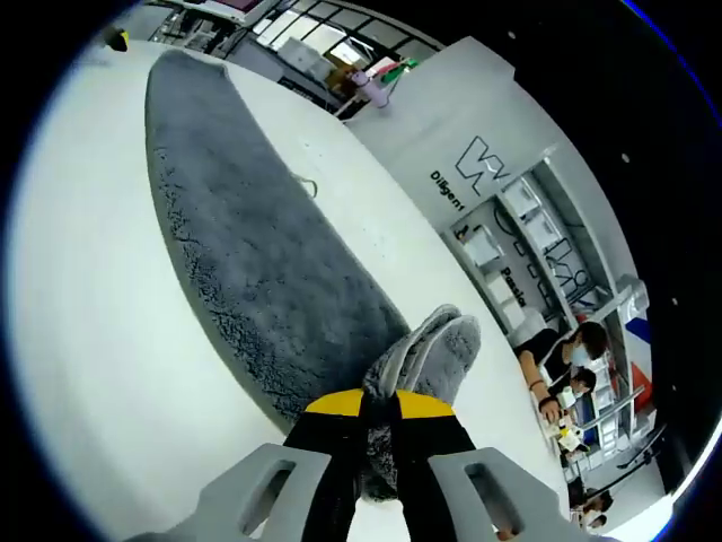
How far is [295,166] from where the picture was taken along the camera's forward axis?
0.927ft

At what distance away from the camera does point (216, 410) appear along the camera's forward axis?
8.1cm

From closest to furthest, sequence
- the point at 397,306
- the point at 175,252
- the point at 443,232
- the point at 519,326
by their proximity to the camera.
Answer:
the point at 175,252 < the point at 397,306 < the point at 519,326 < the point at 443,232

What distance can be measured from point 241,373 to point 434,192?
2592 millimetres

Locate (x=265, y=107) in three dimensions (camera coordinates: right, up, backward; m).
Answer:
(-0.201, 0.319, -0.318)

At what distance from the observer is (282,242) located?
0.17 metres

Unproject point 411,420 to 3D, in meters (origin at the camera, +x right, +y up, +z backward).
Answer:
(0.014, -0.054, -0.080)

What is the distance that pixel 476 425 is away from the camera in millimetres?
278

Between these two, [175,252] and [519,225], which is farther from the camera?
[519,225]

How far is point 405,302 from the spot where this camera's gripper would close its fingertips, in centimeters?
19.4

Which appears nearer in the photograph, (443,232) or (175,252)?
(175,252)

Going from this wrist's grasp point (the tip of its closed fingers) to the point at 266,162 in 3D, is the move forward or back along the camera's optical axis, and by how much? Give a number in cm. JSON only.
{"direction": "forward", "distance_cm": 8.1}

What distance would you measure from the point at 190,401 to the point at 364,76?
2419 millimetres

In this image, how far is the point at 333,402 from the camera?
9.1 cm

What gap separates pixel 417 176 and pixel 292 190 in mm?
2459

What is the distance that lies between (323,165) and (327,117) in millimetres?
508

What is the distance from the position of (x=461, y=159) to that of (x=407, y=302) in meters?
2.45

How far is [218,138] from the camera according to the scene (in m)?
0.16

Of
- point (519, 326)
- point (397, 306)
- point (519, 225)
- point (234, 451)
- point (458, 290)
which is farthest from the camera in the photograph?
point (519, 225)

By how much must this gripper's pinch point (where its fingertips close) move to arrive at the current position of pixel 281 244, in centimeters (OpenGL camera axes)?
(-8.1, 8.3, -3.9)

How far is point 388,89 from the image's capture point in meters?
2.03

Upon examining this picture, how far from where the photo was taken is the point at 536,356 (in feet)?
3.31

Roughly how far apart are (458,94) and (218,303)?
2889mm

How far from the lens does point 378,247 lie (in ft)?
1.15

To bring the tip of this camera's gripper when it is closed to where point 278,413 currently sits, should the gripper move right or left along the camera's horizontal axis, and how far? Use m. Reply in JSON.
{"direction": "left", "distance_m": 0.063}

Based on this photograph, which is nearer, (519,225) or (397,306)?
(397,306)

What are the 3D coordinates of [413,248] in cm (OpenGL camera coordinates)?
(8.4, 7.0, -50.9)
